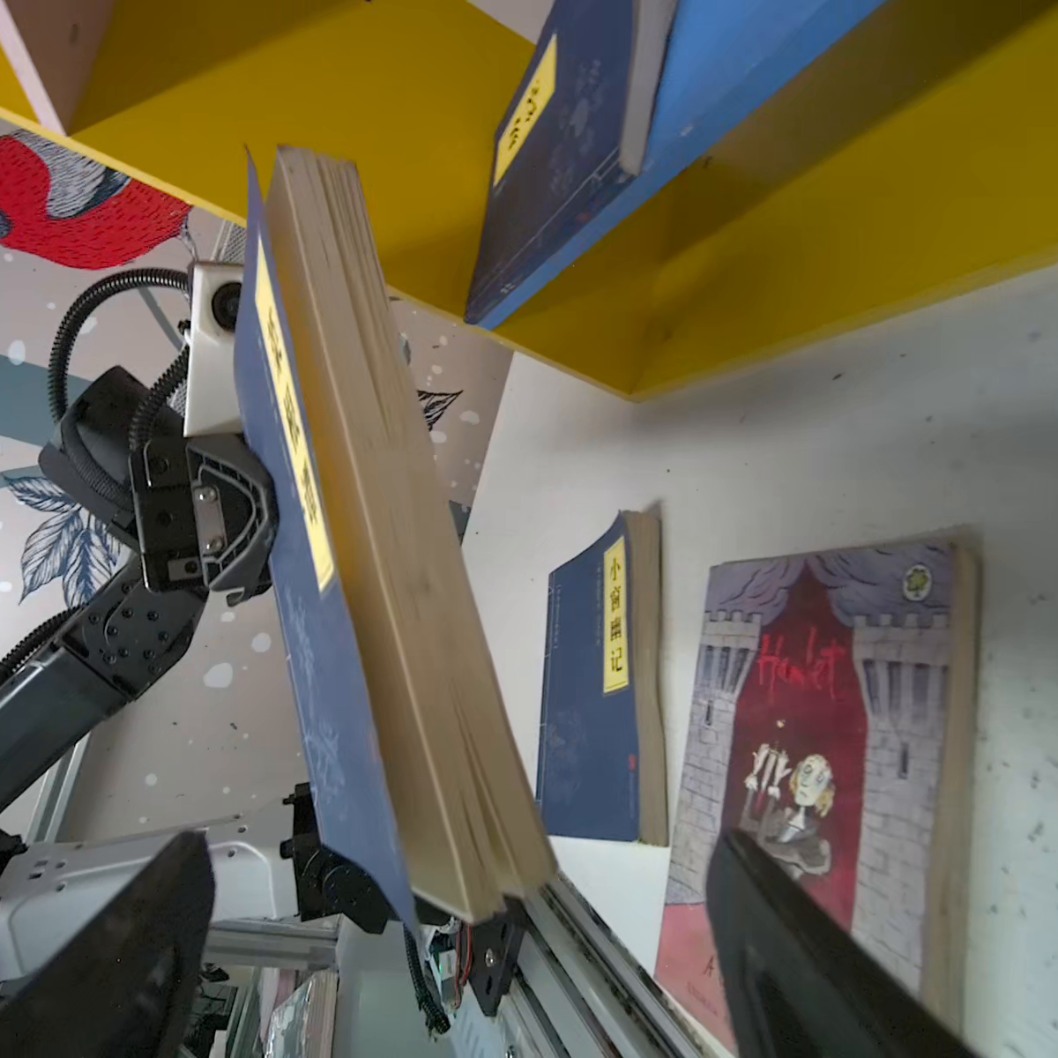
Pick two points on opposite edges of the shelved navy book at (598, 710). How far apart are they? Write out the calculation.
True size ≈ 18.2 cm
Endpoints: (594, 542), (602, 838)
Size in the image = √((602 − 594)² + (838 − 542)²) = 296 px
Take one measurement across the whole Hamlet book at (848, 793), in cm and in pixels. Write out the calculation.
True size ≈ 12.8 cm
Endpoints: (681, 786), (970, 799)
Size in the image = √((970 − 681)² + (799 − 786)²) = 289 px
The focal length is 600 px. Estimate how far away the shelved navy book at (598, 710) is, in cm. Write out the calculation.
Depth = focal length × true size ÷ size in the image = 600 × 18.2 ÷ 296 = 36.9 cm
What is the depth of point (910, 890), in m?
0.194
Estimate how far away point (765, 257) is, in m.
0.355
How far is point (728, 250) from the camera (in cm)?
38.7
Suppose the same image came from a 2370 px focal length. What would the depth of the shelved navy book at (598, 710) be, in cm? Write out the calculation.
Depth = focal length × true size ÷ size in the image = 2370 × 18.2 ÷ 296 = 145.7 cm
